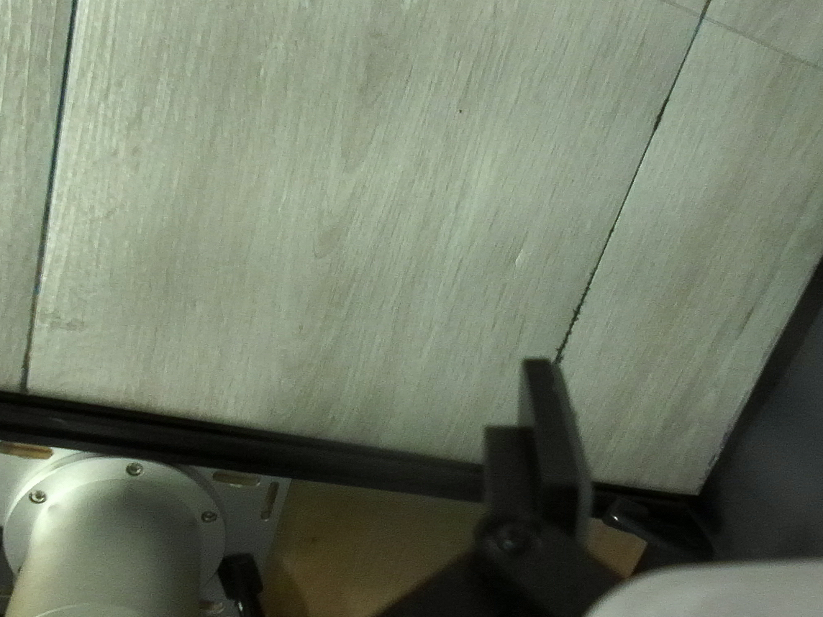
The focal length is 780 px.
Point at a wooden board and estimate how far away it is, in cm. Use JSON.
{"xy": [772, 130], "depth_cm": 46.3}
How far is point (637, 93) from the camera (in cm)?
43.2
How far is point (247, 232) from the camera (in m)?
0.415
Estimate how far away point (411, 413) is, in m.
0.494
